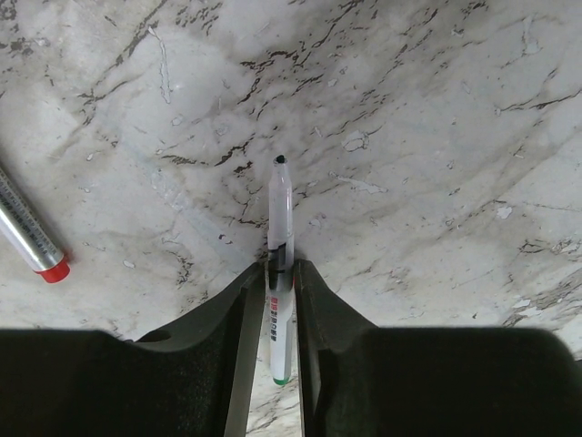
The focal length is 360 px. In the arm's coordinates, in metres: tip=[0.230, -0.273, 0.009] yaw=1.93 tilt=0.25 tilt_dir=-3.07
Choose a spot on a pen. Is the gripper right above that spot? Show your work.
Pen: at (279, 236)
Spot straight below the gripper: (277, 267)
Error right in the image ≈ 0.001 m
Error up in the image ≈ 0.019 m
Image right, in the arm's axes = (cos(yaw), sin(yaw)) = (cos(1.93), sin(1.93)) = (-0.352, 0.936)
Image up, in the arm's axes = (-sin(yaw), cos(yaw)) = (-0.936, -0.352)
Move = error right * image right + error up * image up = 0.001 * (-0.352, 0.936) + 0.019 * (-0.936, -0.352) = (-0.018, -0.006) m
New position = tip + move = (0.230, -0.273) + (-0.018, -0.006) = (0.212, -0.279) m
Distance to move = sqrt((-0.018)^2 + (-0.006)^2) = 0.019 m
Lined up (within 0.02 m)? 0.019 < 0.02, so yes
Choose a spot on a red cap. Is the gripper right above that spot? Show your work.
Red cap: at (55, 273)
Spot straight below the gripper: (277, 267)
Error right in the image ≈ -0.083 m
Error up in the image ≈ 0.011 m
Image right, in the arm's axes = (cos(yaw), sin(yaw)) = (cos(1.93), sin(1.93)) = (-0.352, 0.936)
Image up, in the arm's axes = (-sin(yaw), cos(yaw)) = (-0.936, -0.352)
Move = error right * image right + error up * image up = -0.083 * (-0.352, 0.936) + 0.011 * (-0.936, -0.352) = (0.019, -0.082) m
New position = tip + move = (0.230, -0.273) + (0.019, -0.082) = (0.249, -0.355) m
Distance to move = sqrt(0.019^2 + (-0.082)^2) = 0.084 m
Lined up (within 0.02 m)? 0.084 >= 0.02, so no
